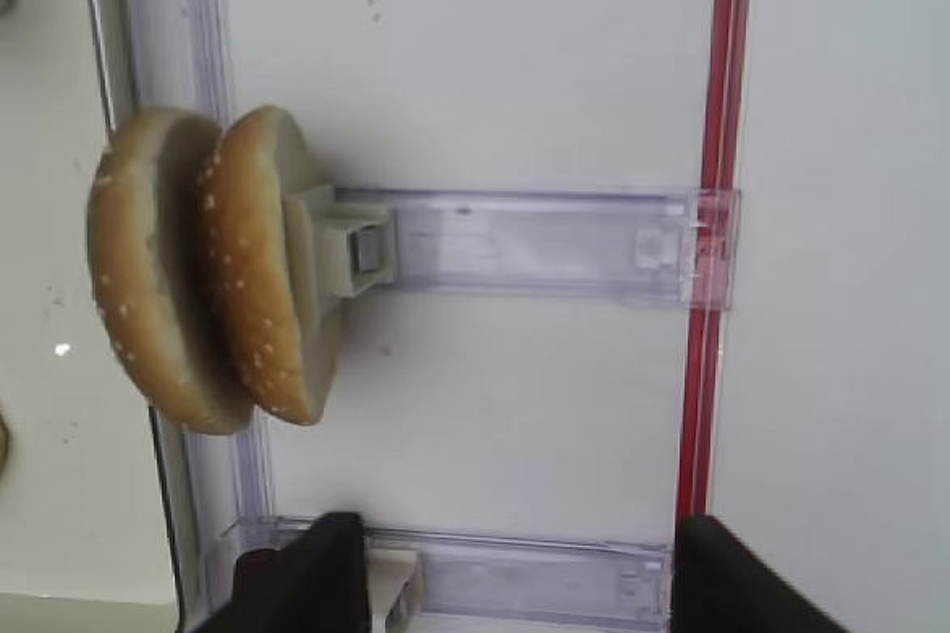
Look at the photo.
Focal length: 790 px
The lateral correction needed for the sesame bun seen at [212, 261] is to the left.
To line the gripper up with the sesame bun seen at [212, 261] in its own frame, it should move 7.6 cm left and 2.4 cm up.
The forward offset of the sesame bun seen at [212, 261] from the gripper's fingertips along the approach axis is 9.3 cm.
